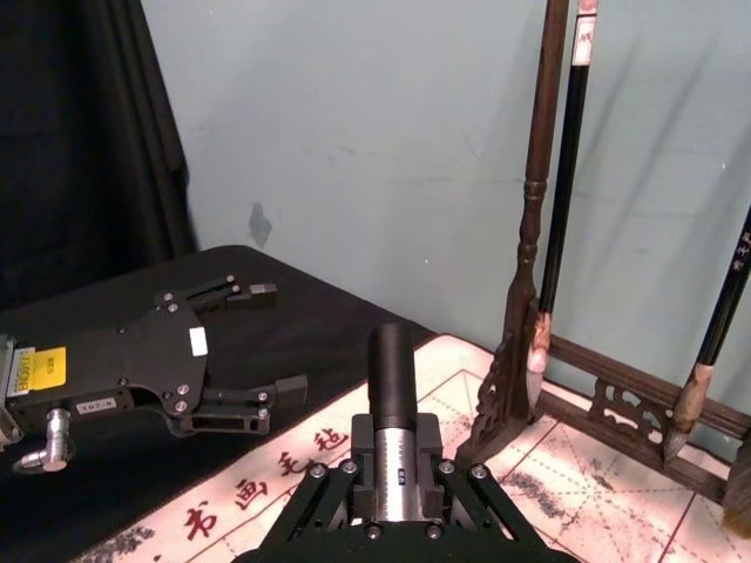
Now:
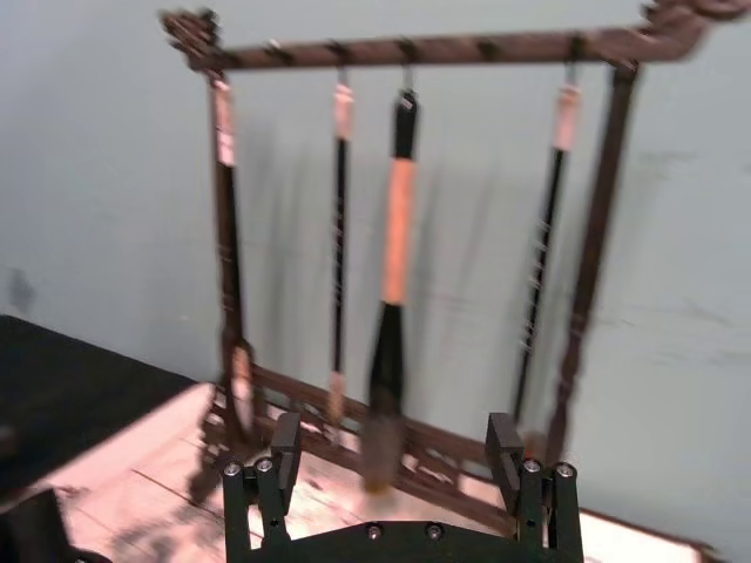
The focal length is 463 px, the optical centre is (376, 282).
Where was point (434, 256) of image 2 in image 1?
out of view
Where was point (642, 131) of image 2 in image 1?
out of view
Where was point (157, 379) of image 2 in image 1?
[394, 324]
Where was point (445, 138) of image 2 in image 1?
out of view
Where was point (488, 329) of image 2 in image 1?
out of view
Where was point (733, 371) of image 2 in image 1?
out of view
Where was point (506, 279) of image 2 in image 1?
out of view
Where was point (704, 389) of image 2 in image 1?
out of view
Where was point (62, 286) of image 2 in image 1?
[296, 221]
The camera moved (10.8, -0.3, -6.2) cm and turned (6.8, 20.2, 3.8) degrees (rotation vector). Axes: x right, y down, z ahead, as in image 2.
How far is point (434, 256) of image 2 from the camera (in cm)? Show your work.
Match in image 1: out of view, so can't triangulate
Depth ≈ 40.3 cm
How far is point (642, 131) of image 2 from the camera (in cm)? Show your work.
Match in image 1: out of view, so can't triangulate
Depth ≈ 30.6 cm
